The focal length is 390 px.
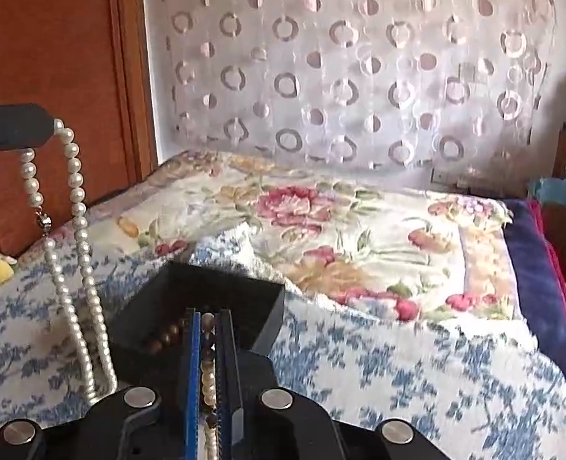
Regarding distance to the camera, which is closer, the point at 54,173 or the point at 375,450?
the point at 375,450

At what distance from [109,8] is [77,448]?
1469 millimetres

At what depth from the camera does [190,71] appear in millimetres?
2163

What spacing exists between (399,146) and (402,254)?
3.844ft

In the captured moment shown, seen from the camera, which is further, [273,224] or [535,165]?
[535,165]

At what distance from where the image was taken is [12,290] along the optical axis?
40.5 cm

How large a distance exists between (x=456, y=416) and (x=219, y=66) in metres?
2.200

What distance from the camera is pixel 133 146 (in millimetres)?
1440

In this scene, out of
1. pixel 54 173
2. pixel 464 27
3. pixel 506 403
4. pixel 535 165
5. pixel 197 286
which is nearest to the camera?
pixel 506 403

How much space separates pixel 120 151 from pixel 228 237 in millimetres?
649

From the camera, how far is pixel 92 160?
1.220 m

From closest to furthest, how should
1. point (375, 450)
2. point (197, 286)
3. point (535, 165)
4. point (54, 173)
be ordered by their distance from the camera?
point (375, 450) → point (197, 286) → point (54, 173) → point (535, 165)

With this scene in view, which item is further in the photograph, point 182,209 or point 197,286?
point 182,209

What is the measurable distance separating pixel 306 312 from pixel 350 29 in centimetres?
184.7

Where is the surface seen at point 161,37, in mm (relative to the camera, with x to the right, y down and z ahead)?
(-706, -1199, 2098)

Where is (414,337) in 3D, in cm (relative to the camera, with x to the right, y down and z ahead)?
(14.0, 10.9, 37.4)

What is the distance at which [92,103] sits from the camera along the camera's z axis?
116.4 cm

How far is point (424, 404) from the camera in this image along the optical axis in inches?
11.88

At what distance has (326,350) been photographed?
36.2 centimetres

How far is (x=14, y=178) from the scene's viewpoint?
89.8 cm

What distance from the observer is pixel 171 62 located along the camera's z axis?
2.160 m

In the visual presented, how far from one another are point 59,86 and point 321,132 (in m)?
1.454

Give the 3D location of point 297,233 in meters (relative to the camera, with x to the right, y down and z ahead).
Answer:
(0.041, 0.010, 1.126)
